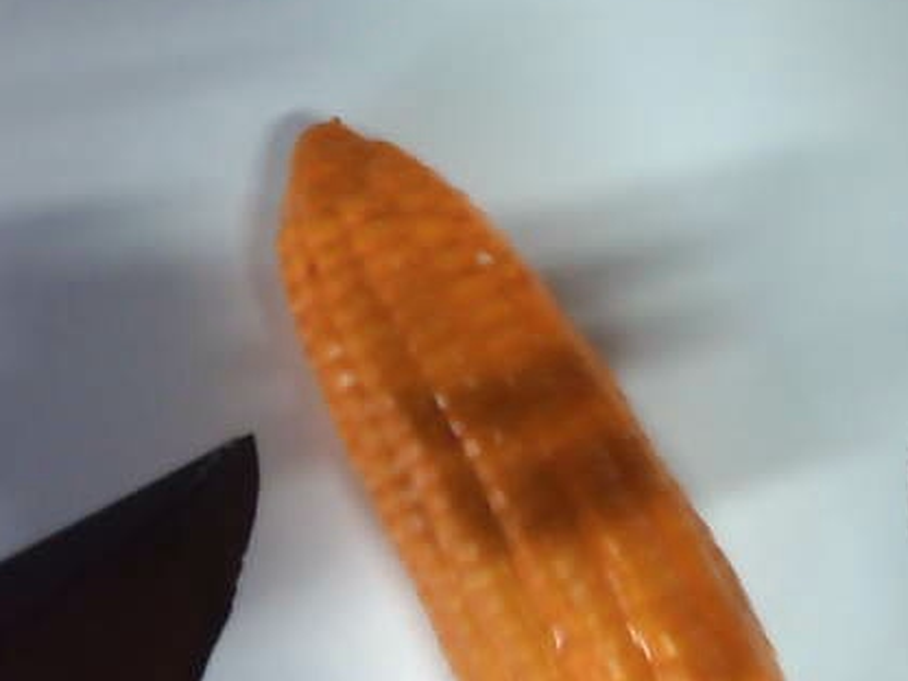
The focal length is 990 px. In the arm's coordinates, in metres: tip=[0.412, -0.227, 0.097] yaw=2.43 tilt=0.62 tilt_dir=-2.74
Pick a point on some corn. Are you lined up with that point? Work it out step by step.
Corn: at (590, 614)
Going straight down, the gripper lands at: (557, 465)
Offset right in the picture ≈ 0.005 m
Offset up in the picture ≈ -0.021 m
Picture right, in the arm's axes = (cos(yaw), sin(yaw)) = (cos(2.43), sin(2.43)) = (-0.757, 0.653)
Picture up, in the arm's axes = (-sin(yaw), cos(yaw)) = (-0.653, -0.757)
Move = offset right × picture right + offset up × picture up = 0.005 × (-0.757, 0.653) + (-0.021) × (-0.653, -0.757) = (0.010, 0.019) m
Target = tip + move = (0.412, -0.227) + (0.010, 0.019) = (0.422, -0.208) m
Length of the move = √(0.010² + 0.019²) = 0.021 m
Lined up (within 0.02 m)? 0.021 ≥ 0.02, so no
